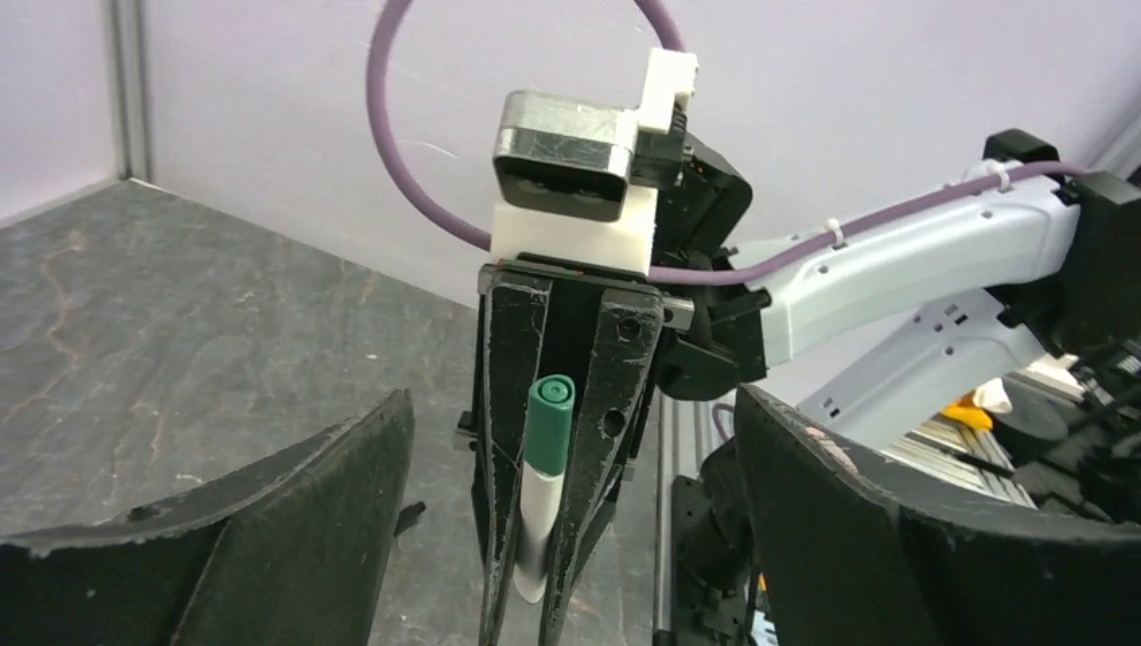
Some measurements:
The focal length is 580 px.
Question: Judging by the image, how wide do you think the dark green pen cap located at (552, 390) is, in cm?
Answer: Best guess: 1.2 cm.

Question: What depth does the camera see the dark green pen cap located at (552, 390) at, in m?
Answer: I'd say 0.155 m.

